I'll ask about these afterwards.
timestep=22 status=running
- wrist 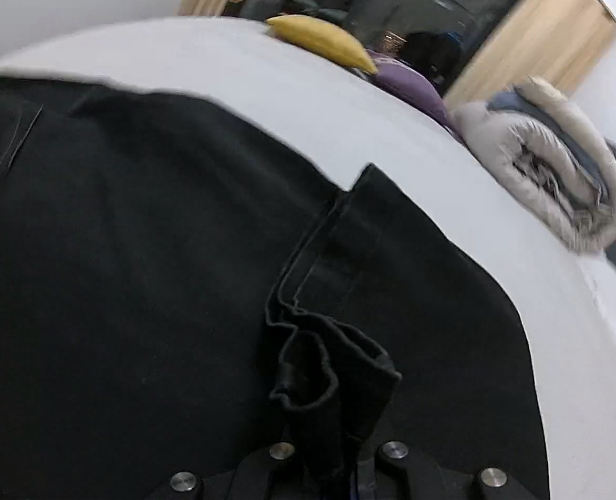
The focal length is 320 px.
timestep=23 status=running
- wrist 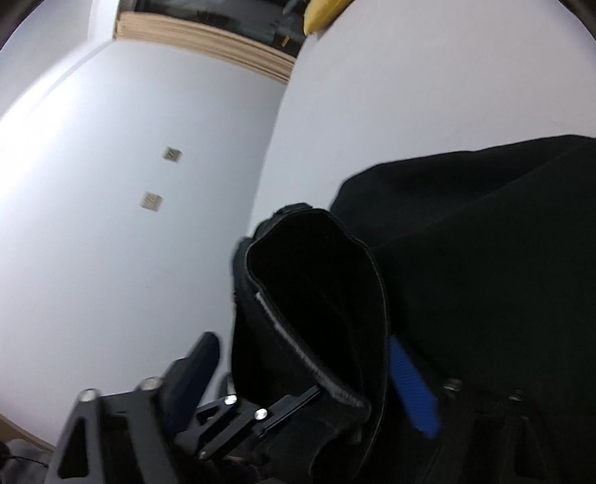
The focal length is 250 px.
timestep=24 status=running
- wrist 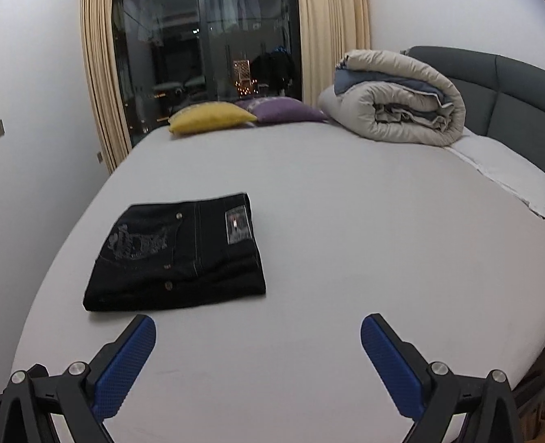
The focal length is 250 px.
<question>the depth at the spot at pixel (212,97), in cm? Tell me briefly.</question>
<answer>About 287.2 centimetres from the camera.</answer>
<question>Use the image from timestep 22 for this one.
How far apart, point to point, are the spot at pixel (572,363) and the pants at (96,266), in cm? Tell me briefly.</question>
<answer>~45.7 centimetres</answer>
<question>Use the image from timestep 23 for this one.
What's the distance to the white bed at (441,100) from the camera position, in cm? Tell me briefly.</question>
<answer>Estimated at 15.8 centimetres.</answer>
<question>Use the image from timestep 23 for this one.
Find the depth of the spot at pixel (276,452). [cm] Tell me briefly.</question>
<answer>The spot at pixel (276,452) sits about 6.0 centimetres away.</answer>
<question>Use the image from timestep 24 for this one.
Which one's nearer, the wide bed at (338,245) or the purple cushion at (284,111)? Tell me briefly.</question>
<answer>the wide bed</answer>
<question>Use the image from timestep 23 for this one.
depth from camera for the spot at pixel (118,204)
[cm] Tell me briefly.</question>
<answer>That's 103.9 centimetres.</answer>
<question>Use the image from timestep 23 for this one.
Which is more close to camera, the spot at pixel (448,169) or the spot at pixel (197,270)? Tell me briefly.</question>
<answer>Closer: the spot at pixel (448,169)</answer>
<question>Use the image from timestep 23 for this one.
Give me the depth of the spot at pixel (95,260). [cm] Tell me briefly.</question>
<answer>It's roughly 91.9 centimetres from the lens.</answer>
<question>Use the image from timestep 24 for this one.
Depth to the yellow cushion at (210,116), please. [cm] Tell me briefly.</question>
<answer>Looks like 106.8 centimetres.</answer>
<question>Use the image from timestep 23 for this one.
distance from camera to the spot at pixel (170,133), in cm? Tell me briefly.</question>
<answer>128.6 centimetres, roughly.</answer>
